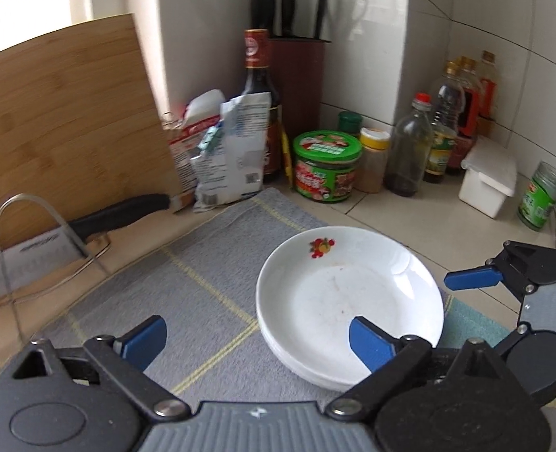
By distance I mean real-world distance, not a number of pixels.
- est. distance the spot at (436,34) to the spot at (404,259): 0.45 m
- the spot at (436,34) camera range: 0.43 m
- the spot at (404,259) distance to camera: 0.31 m
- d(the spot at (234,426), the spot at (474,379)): 0.06 m
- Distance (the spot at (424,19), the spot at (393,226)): 0.36 m
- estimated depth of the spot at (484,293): 0.33 m
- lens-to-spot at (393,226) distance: 0.42 m
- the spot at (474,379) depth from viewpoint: 0.06 m
